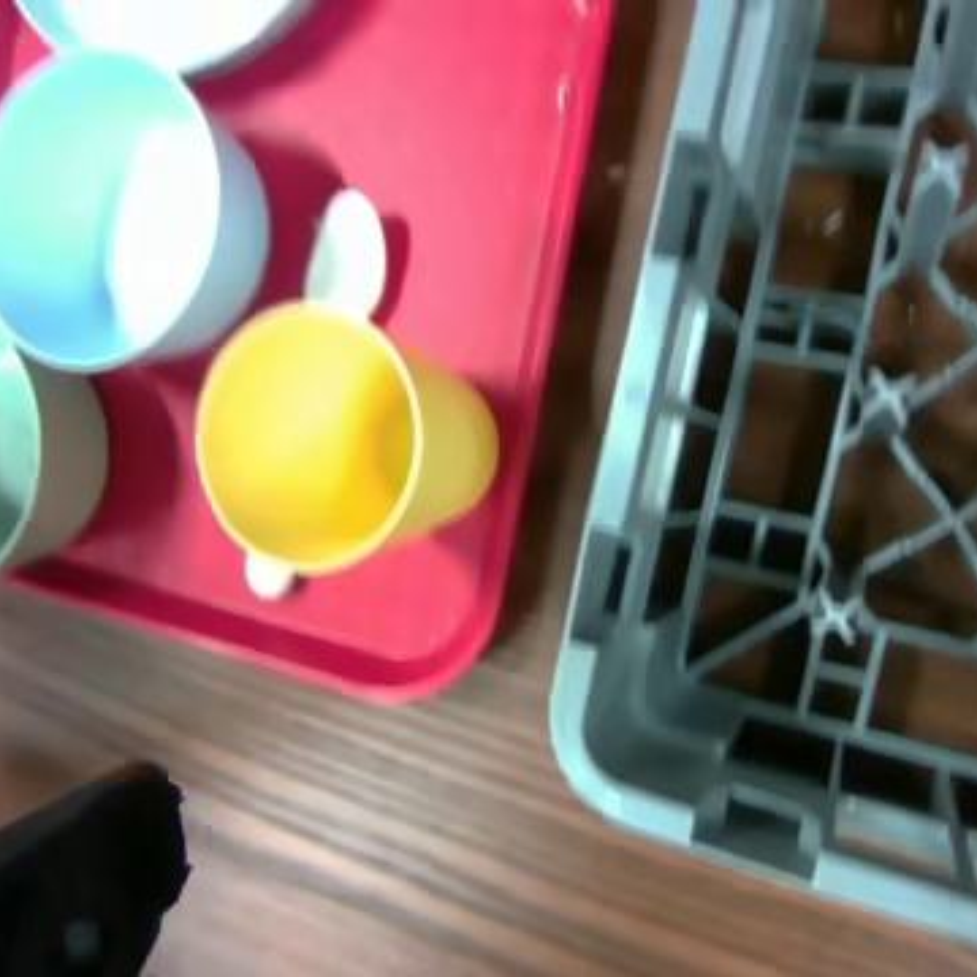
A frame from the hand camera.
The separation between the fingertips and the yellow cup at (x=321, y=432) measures 23.4 cm.
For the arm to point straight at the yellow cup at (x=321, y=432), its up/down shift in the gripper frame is 3.8 cm down.
